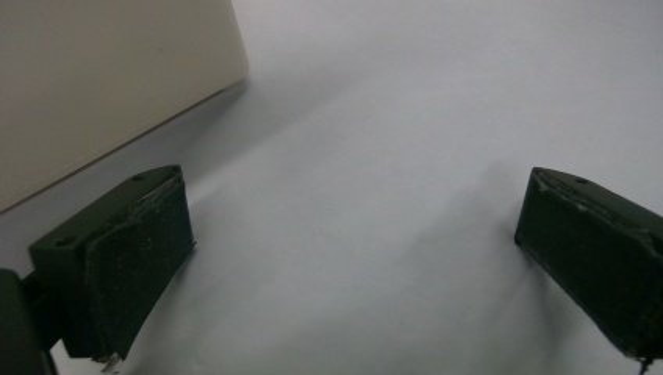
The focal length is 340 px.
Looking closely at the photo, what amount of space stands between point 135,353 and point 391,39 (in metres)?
0.125

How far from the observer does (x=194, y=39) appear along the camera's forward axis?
93mm

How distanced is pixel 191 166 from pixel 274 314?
0.165 feet

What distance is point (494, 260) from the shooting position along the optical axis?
93 mm

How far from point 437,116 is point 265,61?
63 mm

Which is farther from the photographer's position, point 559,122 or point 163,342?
point 559,122

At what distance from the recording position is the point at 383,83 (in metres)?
0.118

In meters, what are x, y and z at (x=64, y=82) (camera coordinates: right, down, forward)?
(-0.063, -0.025, 0.080)

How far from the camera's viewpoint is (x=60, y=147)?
0.298ft

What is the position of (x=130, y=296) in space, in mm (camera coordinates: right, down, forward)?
(-36, 20, 61)

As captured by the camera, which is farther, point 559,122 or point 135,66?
point 559,122

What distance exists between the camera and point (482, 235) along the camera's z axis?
0.314ft

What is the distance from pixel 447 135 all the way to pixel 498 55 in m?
0.043

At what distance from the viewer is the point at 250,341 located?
82 millimetres

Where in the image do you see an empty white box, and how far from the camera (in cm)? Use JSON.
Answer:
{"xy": [94, 86], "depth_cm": 8.5}

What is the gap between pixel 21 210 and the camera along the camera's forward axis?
0.087 meters

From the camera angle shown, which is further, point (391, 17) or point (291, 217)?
point (391, 17)

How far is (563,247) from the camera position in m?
0.072
